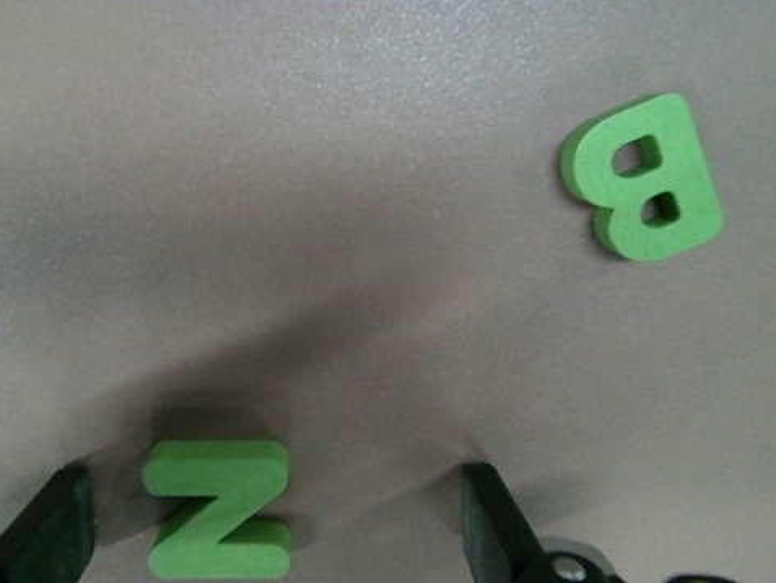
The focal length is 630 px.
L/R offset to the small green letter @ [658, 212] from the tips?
Right 3.2 in.

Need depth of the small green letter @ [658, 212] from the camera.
About 5.1 in.

